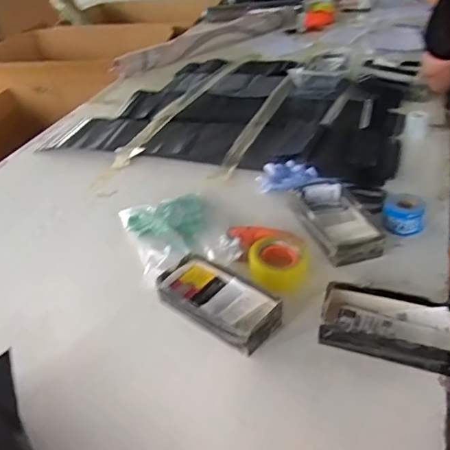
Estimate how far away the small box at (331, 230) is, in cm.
101.8
